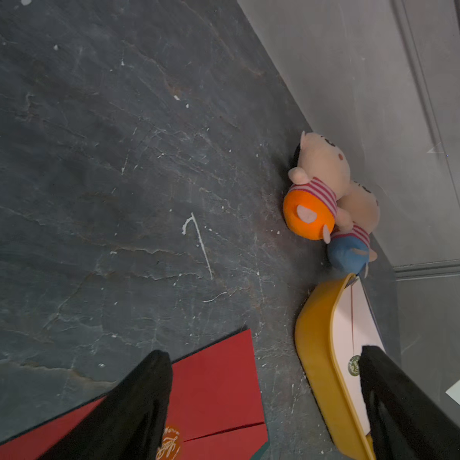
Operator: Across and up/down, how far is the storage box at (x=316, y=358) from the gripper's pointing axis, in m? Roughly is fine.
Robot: It's 0.07 meters right and 0.21 meters down.
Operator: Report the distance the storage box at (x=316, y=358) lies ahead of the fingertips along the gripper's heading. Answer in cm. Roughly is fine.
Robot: Still 16 centimeters.
